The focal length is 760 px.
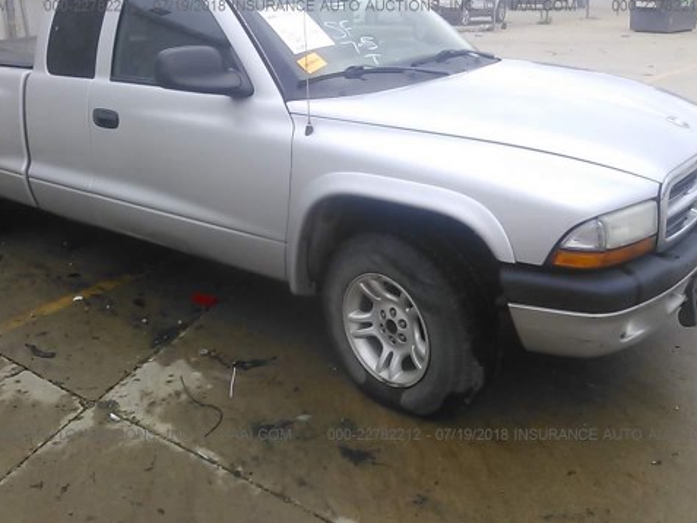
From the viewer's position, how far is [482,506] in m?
2.71

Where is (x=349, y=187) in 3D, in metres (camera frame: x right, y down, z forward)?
(0.00, -0.28, 2.92)

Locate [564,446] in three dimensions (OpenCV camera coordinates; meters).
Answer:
(0.85, 0.73, 3.03)

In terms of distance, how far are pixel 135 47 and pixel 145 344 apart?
1.48 m

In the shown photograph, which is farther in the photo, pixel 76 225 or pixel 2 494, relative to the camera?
pixel 76 225

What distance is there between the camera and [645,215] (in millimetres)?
2602

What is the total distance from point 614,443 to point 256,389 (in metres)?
1.51

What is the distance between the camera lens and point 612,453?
2978mm

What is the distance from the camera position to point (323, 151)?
3004 mm

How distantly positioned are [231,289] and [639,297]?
246 centimetres

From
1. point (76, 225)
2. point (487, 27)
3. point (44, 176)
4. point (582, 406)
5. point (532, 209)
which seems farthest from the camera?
point (487, 27)

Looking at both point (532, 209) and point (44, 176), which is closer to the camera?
point (532, 209)

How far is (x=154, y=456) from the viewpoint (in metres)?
2.98

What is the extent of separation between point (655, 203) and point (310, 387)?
164 cm

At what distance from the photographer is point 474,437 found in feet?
10.1

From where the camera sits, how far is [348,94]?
10.5 feet

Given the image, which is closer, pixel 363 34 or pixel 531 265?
pixel 531 265

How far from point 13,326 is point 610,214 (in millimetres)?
3059

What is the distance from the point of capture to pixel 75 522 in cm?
264

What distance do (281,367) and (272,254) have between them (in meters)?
0.59

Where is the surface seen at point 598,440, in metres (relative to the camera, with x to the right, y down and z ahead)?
(0.99, 0.71, 3.06)

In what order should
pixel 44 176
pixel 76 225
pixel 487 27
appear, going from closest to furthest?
pixel 44 176 → pixel 76 225 → pixel 487 27

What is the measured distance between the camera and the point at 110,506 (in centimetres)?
272
